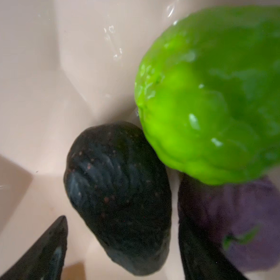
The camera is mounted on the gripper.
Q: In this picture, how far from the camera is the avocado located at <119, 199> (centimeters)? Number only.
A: 7.4
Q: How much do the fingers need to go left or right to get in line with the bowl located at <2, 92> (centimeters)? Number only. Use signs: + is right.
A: -6.2
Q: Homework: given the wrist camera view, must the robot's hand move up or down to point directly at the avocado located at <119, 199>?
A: up
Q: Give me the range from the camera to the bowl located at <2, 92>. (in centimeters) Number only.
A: 8.3
